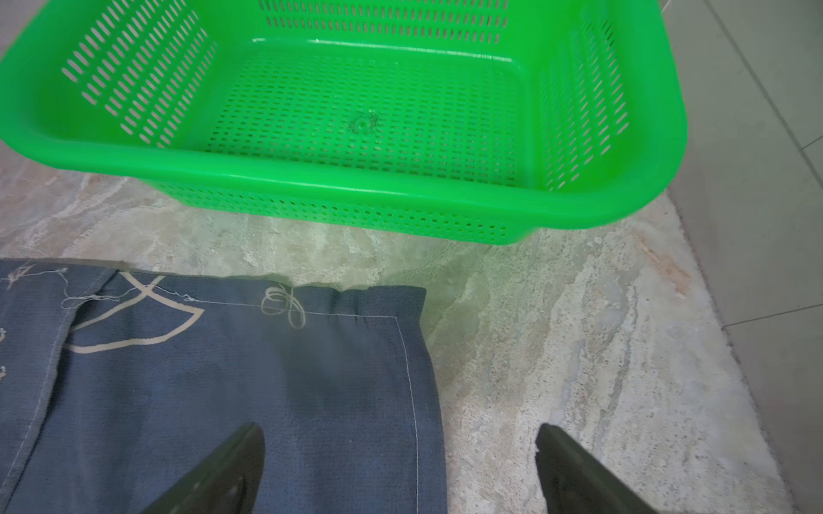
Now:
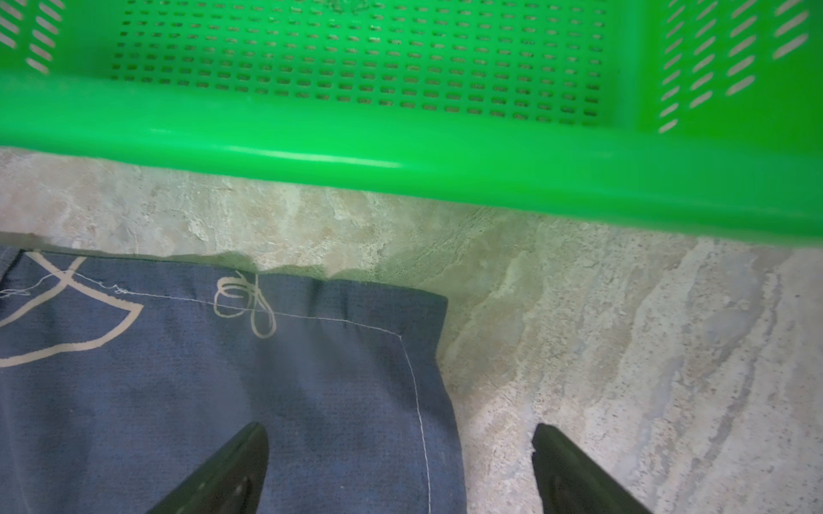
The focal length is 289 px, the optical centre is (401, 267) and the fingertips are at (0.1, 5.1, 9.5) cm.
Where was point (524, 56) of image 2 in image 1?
[468, 161]
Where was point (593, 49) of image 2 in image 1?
[509, 159]
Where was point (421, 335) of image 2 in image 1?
[410, 312]
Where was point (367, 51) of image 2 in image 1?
[373, 154]
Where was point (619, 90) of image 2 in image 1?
[525, 181]
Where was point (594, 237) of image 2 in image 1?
[520, 264]
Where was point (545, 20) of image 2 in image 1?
[480, 143]
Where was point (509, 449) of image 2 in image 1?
[474, 408]
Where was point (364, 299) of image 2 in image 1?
[371, 297]
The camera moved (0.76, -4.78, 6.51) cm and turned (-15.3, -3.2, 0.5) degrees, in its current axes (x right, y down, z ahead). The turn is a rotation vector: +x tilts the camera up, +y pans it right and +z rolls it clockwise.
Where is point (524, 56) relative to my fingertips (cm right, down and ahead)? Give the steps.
Same point in image 1: (468, 161)
Lens distortion: small
With the camera's turn undone = (468, 161) rotated by (15.3, 3.2, -0.5) degrees = (496, 58)
Shift in x = 496 − 524 = -28 px
Pixels from centre = 496 − 401 = 95 px
Depth = (focal length × move right − pixels from centre × move ahead) ÷ shift = (289 × 0.76 − 95 × 6.51) ÷ (-28) = (219.64 − 618.45) ÷ (-28) = -398.81 ÷ (-28) = 14.2 cm
Right of the camera ≈ 6.1 cm
Down from the camera ≈ -9.7 cm
From the fingertips = (right, down, depth) − fingertips = (6.1, -9.7, 14.2) − (0.1, 5.1, 9.5) = (6.0, -14.8, 4.7) cm
Is that point where the fingertips would close? no
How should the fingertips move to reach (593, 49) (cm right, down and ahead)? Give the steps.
Same point in image 1: (509, 159)
Lens distortion: small
With the camera's turn undone = (509, 159) rotated by (15.3, 3.2, -0.5) degrees = (545, 53)
Shift in x = 545 − 593 = -48 px
Pixels from centre = 545 − 401 = 144 px
Depth = (focal length × move right − pixels from centre × move ahead) ÷ shift = (289 × 0.76 − 144 × 6.51) ÷ (-48) = (219.64 − 937.44) ÷ (-48) = -717.8 ÷ (-48) = 15.0 cm
Right of the camera ≈ 10.0 cm
Down from the camera ≈ -10.6 cm
From the fingertips = (right, down, depth) − fingertips = (10.0, -10.6, 15.0) − (0.1, 5.1, 9.5) = (9.9, -15.7, 5.5) cm
Is that point where the fingertips would close? no
